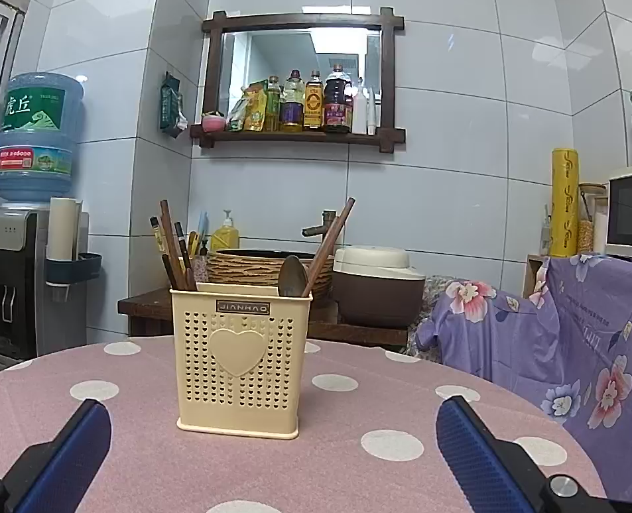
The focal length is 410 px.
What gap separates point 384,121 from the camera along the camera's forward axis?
138.1 centimetres

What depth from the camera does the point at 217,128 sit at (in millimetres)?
1387

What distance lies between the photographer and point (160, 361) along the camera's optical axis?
613mm

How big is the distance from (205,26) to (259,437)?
1.571 meters

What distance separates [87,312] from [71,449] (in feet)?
4.157

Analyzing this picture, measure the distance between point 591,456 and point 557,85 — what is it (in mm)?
1337

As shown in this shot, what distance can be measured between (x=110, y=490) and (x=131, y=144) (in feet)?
3.467

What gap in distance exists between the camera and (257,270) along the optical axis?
3.415 ft

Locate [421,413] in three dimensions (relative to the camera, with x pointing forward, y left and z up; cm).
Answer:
(48.9, -14.0, -19.9)

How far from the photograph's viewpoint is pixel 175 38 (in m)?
1.233

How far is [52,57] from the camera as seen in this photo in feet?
3.677

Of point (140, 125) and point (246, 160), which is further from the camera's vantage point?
point (246, 160)

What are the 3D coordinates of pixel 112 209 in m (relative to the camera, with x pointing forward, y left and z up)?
(1.114, 0.607, 0.149)

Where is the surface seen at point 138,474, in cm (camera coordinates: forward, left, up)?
(30.0, 15.4, -19.3)

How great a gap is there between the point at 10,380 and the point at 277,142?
1217 mm

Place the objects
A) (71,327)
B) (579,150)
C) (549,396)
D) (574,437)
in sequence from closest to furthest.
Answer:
1. (574,437)
2. (549,396)
3. (71,327)
4. (579,150)

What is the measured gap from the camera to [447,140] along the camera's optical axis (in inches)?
54.62

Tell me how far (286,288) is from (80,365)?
0.374 m

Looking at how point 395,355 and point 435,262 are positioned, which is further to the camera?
point 435,262

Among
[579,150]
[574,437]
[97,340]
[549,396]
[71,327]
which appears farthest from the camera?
[579,150]

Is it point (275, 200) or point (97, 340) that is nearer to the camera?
point (97, 340)

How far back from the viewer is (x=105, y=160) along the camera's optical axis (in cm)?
110.9

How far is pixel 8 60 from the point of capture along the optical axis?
98.4cm
